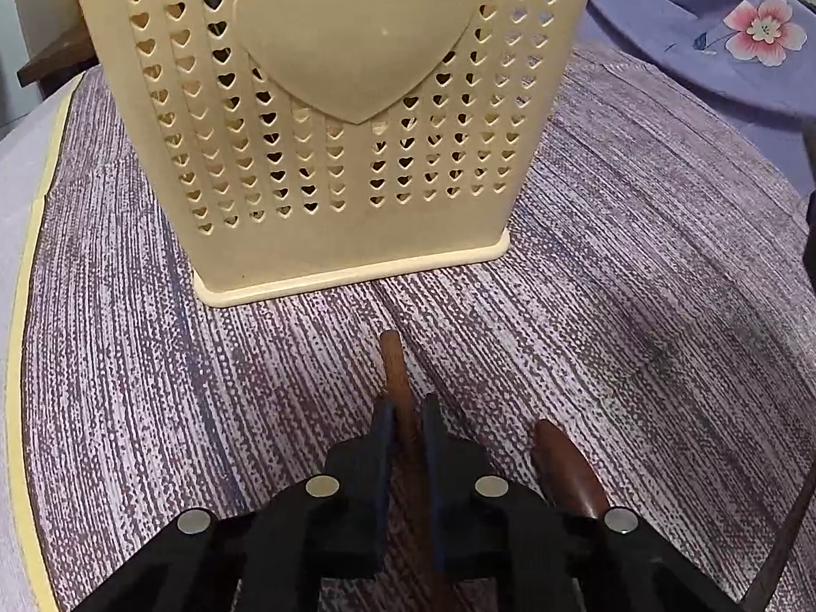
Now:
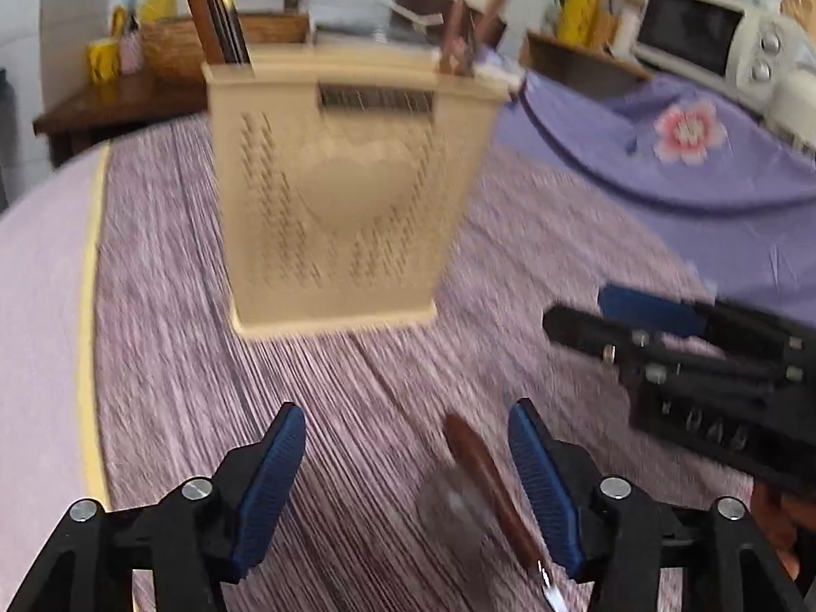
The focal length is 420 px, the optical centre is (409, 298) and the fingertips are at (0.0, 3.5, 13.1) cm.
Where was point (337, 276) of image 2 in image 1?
[346, 189]
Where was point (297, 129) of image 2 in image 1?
out of view
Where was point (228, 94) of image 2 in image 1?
out of view
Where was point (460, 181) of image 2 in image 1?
[564, 9]
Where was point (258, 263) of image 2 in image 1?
[201, 176]
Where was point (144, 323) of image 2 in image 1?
[83, 296]
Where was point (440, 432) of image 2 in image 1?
[524, 452]
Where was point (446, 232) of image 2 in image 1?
[539, 102]
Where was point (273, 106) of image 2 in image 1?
out of view
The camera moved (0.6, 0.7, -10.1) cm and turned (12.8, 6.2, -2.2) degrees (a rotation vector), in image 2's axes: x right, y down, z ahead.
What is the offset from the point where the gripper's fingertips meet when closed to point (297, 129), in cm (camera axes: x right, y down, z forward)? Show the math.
Match in image 1: out of view, so can't triangulate
Estimated depth ≈ 16.6 cm
Right of the camera ≈ -4.8 cm
Down from the camera ≈ -7.3 cm
Offset = (right, down, depth) − fingertips = (-4.8, -7.3, 16.6) − (0.0, 3.5, 13.1) = (-4.8, -10.8, 3.5) cm
Would the fingertips close on that exact spot? no
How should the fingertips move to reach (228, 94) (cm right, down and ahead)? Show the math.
Match in image 1: out of view, so can't triangulate
Estimated depth ≈ 14.4 cm
Right of the camera ≈ -7.3 cm
Down from the camera ≈ -8.3 cm
Offset = (right, down, depth) − fingertips = (-7.3, -8.3, 14.4) − (0.0, 3.5, 13.1) = (-7.3, -11.8, 1.3) cm
Would the fingertips close on that exact spot? no
